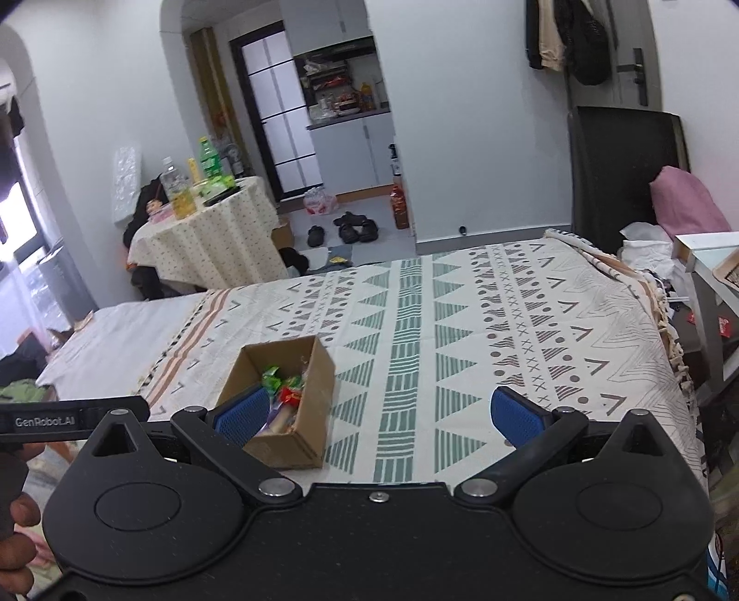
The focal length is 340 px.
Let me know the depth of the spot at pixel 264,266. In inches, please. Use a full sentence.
The spot at pixel 264,266 lies at roughly 48.1 inches from the camera.
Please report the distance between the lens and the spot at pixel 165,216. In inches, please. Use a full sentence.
The spot at pixel 165,216 appears at a camera distance of 43.1 inches.
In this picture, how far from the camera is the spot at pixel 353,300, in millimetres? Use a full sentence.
The z-distance from the camera to the spot at pixel 353,300 is 799 millimetres.
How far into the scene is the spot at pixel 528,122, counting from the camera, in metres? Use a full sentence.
The spot at pixel 528,122 has a depth from the camera of 1.400 metres.
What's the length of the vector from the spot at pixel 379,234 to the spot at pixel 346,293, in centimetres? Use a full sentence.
The straight-line distance between the spot at pixel 379,234 and the spot at pixel 346,293 is 140.3 centimetres.
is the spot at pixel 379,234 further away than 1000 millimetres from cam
Yep
